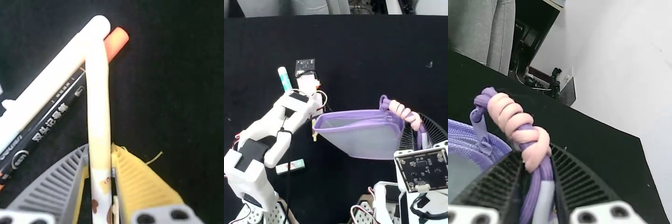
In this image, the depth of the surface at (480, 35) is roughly 0.67 metres.
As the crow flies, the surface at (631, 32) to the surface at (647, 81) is 0.37 metres.
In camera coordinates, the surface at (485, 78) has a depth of 0.52 metres.
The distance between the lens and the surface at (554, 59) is 1.93 metres.
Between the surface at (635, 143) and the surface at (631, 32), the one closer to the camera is the surface at (635, 143).
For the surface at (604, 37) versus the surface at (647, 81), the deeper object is the surface at (604, 37).
